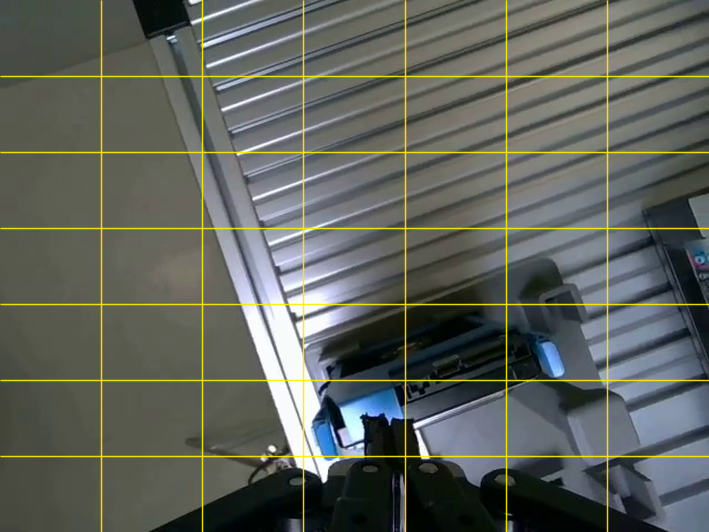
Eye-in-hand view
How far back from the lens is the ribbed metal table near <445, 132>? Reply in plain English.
Close to 35.9 cm.

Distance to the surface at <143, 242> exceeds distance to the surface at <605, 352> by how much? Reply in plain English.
My estimate is 88.4 cm.

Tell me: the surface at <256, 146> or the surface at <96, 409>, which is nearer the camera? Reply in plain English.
Pretty sure it's the surface at <256, 146>.

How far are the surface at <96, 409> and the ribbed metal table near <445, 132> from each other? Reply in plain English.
That's roughly 128.3 cm.

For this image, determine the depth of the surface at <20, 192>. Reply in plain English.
Roughly 124.7 cm from the viewpoint.

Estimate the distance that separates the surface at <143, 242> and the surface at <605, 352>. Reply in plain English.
120.2 cm or so.

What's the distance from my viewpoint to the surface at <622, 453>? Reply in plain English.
Estimated at 20.4 cm.

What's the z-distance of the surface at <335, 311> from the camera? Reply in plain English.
Close to 35.4 cm.

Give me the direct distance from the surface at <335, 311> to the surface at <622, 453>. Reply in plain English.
They're about 21.4 cm apart.

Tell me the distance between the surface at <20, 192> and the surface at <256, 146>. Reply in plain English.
Close to 125.7 cm.

